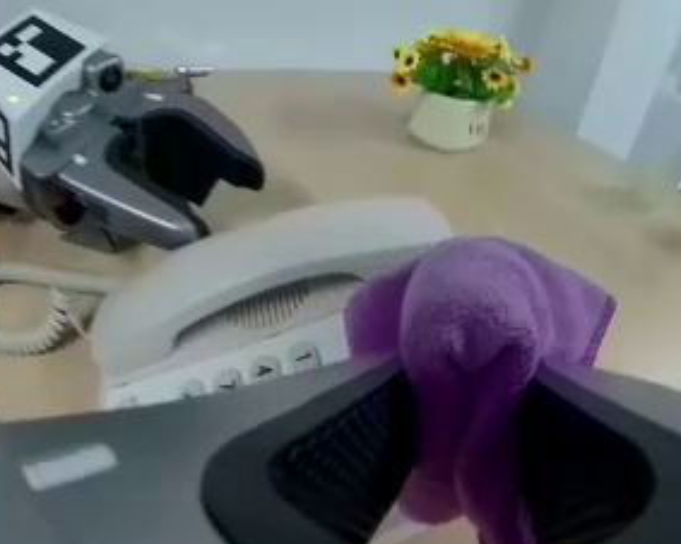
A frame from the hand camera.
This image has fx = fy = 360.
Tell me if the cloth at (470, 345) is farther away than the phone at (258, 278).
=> Nope.
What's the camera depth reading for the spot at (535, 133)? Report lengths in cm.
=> Roughly 56.4 cm.
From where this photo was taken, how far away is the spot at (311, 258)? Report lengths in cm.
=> Roughly 18.0 cm.
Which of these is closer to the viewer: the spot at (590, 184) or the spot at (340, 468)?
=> The spot at (340, 468).
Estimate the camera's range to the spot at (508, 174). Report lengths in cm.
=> Roughly 43.5 cm.
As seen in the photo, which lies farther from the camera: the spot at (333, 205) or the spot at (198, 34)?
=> The spot at (198, 34).
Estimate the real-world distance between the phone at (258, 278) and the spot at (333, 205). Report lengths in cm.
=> Roughly 5.9 cm.
